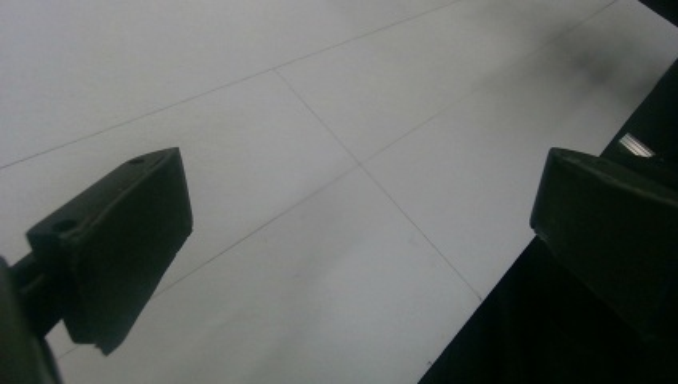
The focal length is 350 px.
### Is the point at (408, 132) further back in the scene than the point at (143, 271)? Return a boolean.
true

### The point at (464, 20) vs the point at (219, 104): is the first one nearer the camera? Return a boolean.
false

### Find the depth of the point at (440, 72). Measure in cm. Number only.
28.8

